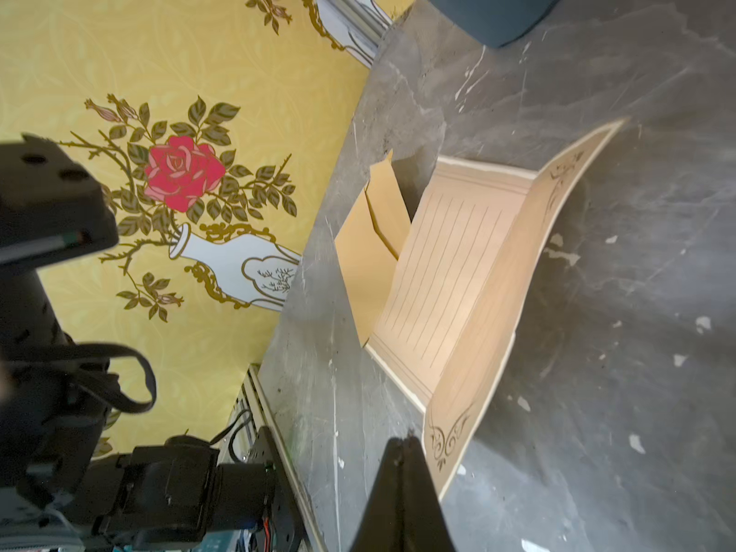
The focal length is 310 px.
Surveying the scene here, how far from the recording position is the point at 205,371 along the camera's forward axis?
638 mm

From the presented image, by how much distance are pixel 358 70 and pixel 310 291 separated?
1.594 feet

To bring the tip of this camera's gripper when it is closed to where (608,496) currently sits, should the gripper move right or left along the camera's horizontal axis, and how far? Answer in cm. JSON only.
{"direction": "right", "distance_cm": 9.7}

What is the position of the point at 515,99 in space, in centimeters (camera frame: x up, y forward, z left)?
(14.1, 25.6, -12.8)

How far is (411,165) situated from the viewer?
1.215 ft

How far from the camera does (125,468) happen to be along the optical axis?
0.31 m

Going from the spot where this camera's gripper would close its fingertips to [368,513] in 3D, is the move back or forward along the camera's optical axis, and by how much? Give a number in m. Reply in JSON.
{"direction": "back", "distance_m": 0.028}

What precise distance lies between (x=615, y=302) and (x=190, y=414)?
0.71m

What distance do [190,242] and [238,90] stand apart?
0.28 meters

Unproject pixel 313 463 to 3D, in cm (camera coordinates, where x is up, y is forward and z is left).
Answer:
(-18.9, 34.1, 5.7)

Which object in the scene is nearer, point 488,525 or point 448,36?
point 488,525

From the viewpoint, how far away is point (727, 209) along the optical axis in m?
0.12

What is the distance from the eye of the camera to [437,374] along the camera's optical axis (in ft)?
0.76

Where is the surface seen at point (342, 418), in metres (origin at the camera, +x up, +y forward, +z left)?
(-0.136, 0.319, 0.024)

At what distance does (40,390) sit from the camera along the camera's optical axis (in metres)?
0.17

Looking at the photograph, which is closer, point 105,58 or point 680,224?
point 680,224

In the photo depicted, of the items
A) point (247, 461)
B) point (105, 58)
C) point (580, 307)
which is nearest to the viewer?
point (580, 307)

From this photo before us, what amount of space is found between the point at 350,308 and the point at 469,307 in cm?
18.5

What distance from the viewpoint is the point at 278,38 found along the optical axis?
618mm

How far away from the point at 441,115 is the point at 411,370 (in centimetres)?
26.6

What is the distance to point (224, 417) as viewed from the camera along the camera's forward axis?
2.183 feet

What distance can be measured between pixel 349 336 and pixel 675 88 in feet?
1.06

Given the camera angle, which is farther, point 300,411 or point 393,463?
point 300,411

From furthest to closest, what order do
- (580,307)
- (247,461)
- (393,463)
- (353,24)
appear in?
(353,24)
(247,461)
(580,307)
(393,463)

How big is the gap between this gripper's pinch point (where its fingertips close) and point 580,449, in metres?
0.11

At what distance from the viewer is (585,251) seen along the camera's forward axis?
0.17m

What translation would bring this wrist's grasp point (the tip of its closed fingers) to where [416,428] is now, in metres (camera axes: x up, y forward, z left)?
(-0.056, 0.137, -0.028)
